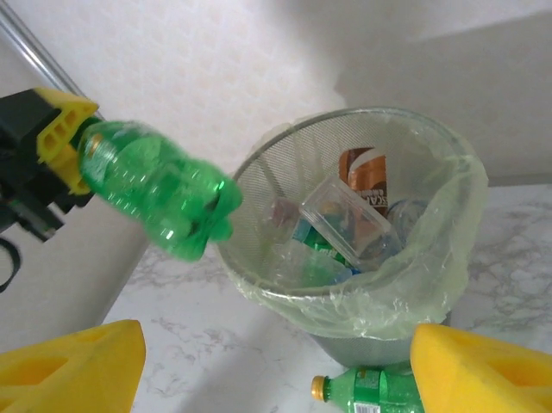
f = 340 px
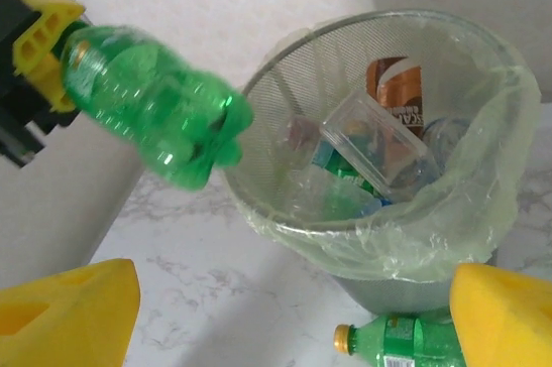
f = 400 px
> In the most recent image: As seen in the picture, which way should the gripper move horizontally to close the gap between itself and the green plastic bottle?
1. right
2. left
2.
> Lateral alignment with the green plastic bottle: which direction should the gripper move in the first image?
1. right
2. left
2.
